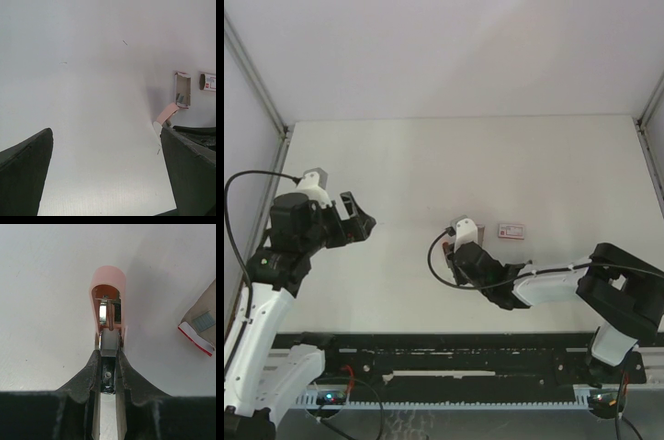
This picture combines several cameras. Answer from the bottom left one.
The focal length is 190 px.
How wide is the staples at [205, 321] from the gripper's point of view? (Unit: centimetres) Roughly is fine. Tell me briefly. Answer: About 2 cm, judging by the image.
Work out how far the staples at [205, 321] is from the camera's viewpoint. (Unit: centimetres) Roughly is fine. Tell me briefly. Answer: The depth is 17 cm.
